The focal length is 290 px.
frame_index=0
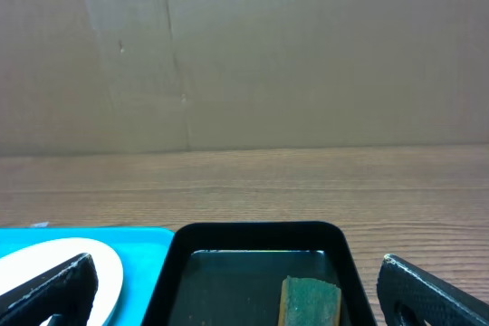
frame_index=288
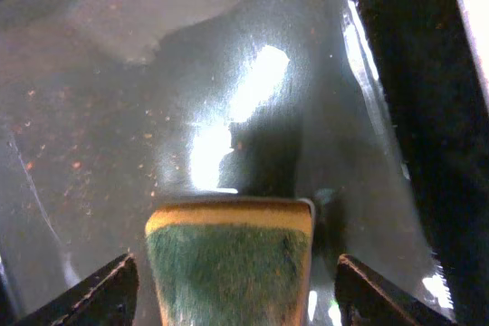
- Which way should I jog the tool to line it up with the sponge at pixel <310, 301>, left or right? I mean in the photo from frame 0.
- right
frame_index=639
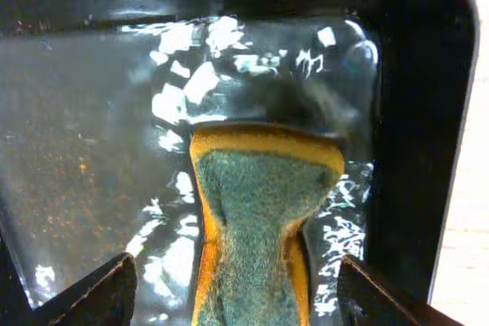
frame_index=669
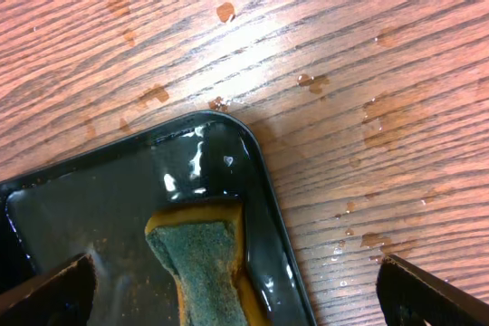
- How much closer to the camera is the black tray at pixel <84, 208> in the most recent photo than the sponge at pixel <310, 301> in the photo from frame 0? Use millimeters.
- 67 millimeters
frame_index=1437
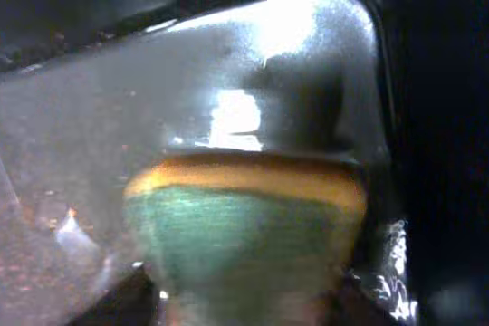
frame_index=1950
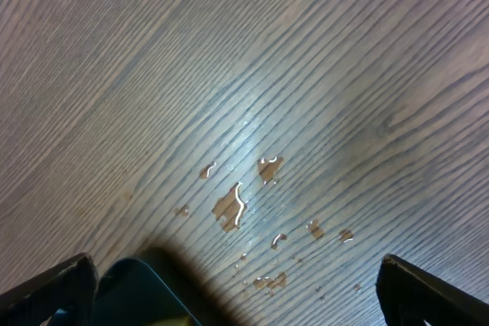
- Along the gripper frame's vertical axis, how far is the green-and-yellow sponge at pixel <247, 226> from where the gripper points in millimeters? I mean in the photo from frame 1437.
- up by 29 millimeters
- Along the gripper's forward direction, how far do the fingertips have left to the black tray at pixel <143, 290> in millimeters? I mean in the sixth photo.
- 146 millimeters
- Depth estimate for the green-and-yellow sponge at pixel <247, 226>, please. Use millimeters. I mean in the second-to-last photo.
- 68 millimeters
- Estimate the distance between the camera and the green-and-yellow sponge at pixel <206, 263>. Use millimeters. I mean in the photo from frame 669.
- 160 millimeters
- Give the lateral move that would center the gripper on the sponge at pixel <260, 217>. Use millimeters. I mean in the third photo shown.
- right by 9 millimeters
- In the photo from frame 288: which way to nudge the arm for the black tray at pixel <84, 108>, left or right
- left
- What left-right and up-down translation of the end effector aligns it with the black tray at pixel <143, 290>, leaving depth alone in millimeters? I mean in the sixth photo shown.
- left by 95 millimeters, then down by 174 millimeters
